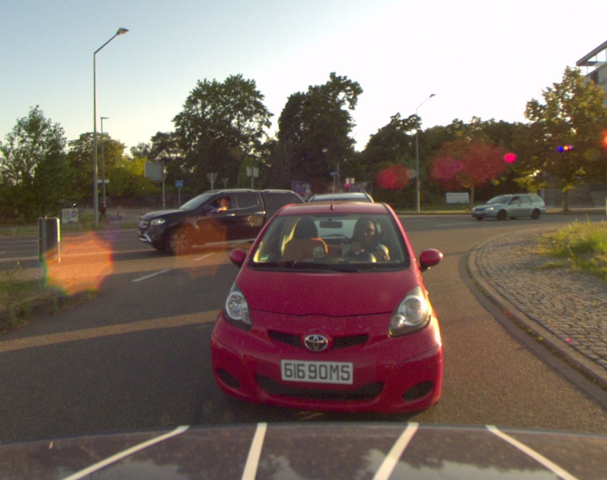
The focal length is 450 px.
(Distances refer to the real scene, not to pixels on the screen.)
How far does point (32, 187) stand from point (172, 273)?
2403cm

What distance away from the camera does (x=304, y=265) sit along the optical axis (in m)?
4.81

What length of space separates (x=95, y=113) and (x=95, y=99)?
724mm

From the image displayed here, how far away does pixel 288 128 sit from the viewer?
5428cm

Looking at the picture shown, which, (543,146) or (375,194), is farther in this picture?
(375,194)

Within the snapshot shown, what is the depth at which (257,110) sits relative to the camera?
65.3m

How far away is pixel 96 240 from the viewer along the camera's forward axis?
59.7ft

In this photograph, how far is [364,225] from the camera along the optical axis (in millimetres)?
4297

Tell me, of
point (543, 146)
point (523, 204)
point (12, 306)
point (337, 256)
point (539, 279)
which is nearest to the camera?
point (337, 256)

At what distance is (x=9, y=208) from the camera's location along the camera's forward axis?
26.4 meters

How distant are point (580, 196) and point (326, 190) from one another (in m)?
37.0

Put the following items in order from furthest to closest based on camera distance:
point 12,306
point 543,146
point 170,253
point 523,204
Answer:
point 543,146 → point 523,204 → point 170,253 → point 12,306

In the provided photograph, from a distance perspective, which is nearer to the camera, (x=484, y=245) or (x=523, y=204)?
(x=484, y=245)

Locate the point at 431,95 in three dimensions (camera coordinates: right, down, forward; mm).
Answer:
(10786, -12491, 38710)

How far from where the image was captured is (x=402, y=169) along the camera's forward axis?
58.5 m

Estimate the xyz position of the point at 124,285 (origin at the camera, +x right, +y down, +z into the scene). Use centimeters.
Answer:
(-354, 89, 854)

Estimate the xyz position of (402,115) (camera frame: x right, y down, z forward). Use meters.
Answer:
(16.53, -21.42, 76.56)

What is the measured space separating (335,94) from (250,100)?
23667 mm

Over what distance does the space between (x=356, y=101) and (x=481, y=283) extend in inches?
1798

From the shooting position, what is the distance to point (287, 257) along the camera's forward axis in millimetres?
4844

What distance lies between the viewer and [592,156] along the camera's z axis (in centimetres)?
4099

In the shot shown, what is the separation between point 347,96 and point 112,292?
1807 inches

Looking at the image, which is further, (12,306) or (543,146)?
(543,146)
